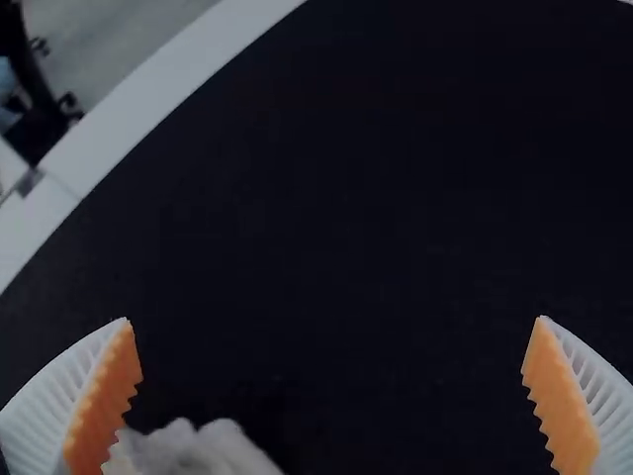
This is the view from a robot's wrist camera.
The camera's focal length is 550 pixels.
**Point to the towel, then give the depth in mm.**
(203,450), 292 mm

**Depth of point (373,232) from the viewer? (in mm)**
Approx. 380 mm.

